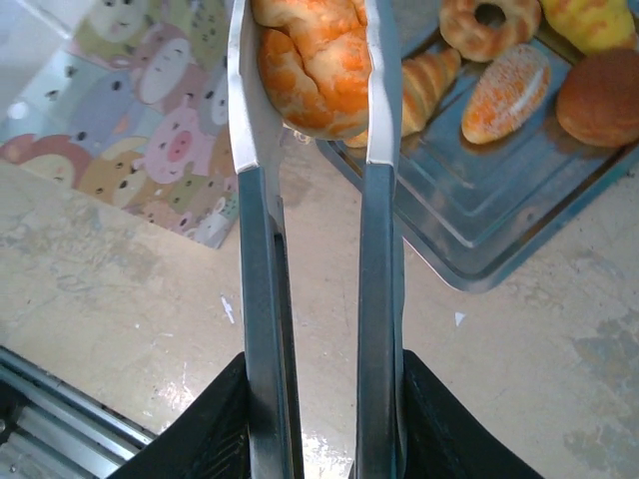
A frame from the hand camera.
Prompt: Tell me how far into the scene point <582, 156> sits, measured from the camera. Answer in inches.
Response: 15.5 in

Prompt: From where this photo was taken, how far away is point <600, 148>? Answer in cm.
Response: 39.2 cm

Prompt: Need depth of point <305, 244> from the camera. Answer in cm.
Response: 42.9 cm

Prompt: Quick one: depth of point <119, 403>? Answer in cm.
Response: 43.0 cm

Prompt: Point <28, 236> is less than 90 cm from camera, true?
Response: Yep

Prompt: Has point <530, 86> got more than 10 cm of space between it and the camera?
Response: Yep

